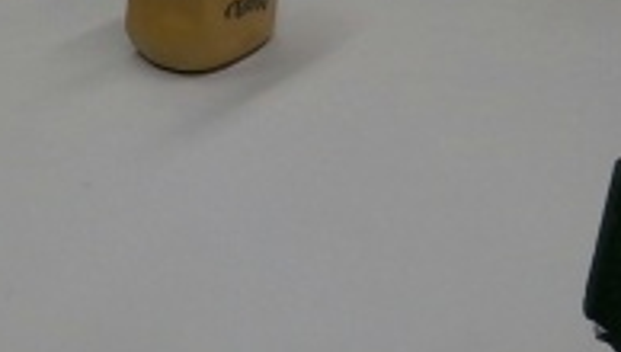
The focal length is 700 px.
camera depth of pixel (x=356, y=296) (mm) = 240
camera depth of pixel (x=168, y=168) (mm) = 294
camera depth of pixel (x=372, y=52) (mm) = 388
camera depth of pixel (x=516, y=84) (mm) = 364
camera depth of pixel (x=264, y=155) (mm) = 305
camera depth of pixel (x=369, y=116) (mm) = 334
